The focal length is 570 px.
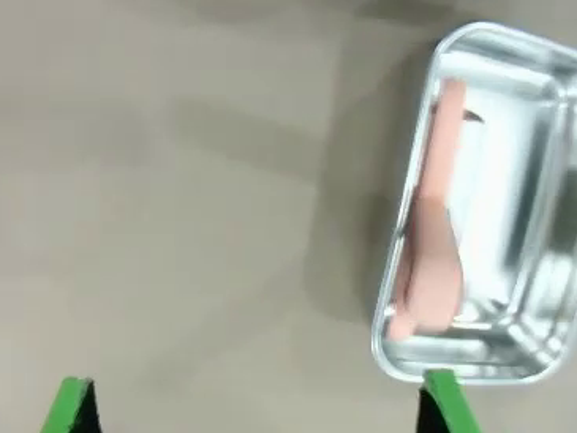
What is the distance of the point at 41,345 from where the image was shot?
31.2cm

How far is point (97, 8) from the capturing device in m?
0.269

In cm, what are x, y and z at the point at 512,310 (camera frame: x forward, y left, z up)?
(34.8, -14.5, -6.0)

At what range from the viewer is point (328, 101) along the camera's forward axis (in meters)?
0.302

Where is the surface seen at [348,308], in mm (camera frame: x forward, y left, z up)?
(337, -36, -55)

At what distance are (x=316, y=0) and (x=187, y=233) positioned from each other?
143mm

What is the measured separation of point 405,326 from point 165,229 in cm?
13.7

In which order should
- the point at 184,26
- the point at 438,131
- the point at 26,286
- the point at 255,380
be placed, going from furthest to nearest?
the point at 255,380 > the point at 26,286 > the point at 184,26 > the point at 438,131

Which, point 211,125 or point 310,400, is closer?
point 211,125

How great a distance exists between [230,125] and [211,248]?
6.9 centimetres

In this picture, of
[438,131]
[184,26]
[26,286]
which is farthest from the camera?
[26,286]

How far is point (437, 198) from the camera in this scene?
0.847ft

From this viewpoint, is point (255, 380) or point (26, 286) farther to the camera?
point (255, 380)

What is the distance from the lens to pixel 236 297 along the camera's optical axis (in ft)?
1.061

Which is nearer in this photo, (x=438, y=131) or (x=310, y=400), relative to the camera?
(x=438, y=131)

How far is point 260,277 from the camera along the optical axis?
323mm

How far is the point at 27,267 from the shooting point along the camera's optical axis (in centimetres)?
29.8

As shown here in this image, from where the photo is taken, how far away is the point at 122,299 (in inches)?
12.31

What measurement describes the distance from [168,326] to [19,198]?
0.111 m

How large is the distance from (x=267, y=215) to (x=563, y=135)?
0.611 feet

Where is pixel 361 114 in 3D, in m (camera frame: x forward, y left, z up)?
(0.307, -0.040, 0.055)

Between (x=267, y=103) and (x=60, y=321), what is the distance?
0.560 feet

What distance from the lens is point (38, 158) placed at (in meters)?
0.284
